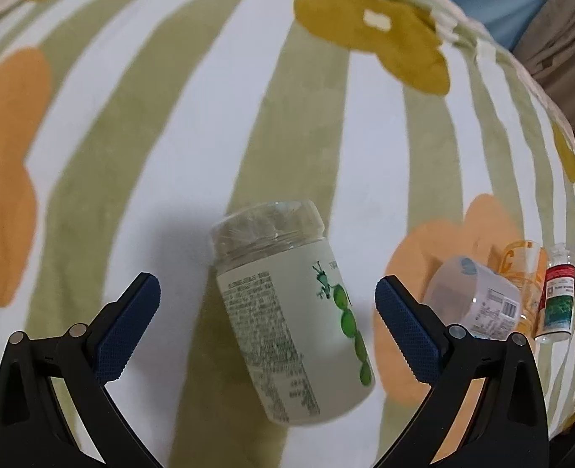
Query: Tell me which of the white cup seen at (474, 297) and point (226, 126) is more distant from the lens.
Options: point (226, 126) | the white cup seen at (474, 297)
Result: point (226, 126)
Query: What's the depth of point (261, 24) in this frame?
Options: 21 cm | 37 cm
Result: 21 cm
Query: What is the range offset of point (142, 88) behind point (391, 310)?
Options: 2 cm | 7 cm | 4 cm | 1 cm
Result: 7 cm
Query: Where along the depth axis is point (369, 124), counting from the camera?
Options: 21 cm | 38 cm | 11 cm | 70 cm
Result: 21 cm
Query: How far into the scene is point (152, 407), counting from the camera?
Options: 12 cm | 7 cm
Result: 12 cm
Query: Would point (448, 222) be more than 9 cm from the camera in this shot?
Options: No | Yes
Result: Yes
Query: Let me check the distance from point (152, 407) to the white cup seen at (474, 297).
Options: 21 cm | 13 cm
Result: 21 cm
